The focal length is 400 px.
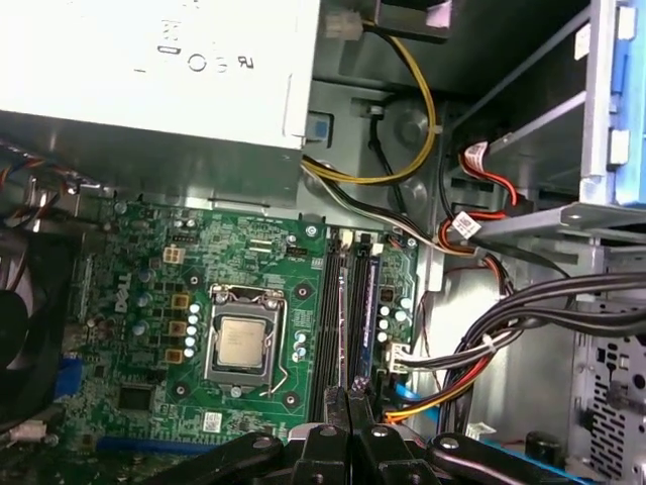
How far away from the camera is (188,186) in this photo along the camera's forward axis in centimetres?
24.5

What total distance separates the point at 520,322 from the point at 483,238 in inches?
2.19

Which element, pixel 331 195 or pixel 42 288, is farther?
pixel 331 195

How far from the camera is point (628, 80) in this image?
0.148m

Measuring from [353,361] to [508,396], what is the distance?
134 millimetres

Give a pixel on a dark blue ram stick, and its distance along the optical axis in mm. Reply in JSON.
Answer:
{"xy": [366, 302], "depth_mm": 273}

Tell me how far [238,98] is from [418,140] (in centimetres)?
19.5

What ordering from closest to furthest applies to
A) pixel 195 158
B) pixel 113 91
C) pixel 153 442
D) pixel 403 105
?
pixel 113 91, pixel 195 158, pixel 153 442, pixel 403 105

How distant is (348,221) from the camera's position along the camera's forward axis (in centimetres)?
29.5

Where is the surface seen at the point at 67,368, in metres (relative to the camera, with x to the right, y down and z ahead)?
(-0.165, 0.078, 0.255)

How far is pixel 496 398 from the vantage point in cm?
30.8

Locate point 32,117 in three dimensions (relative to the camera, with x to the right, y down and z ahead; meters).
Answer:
(-0.102, -0.045, 0.139)

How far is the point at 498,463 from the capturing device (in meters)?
0.095

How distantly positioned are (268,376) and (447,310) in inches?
5.57

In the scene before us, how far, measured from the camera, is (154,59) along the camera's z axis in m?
0.140

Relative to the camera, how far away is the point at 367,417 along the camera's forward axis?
0.126m

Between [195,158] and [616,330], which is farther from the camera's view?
[616,330]

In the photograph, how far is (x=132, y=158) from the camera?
18.5cm
